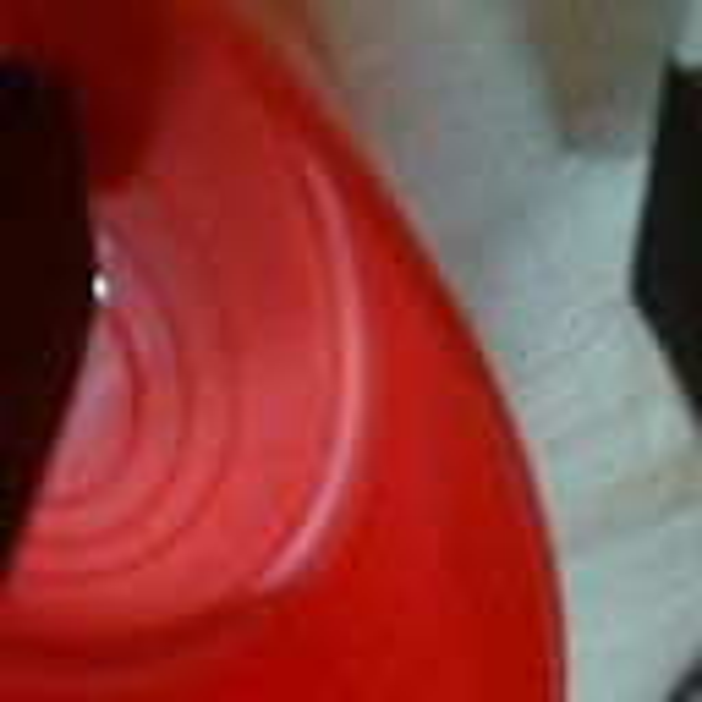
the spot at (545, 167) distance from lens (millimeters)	75
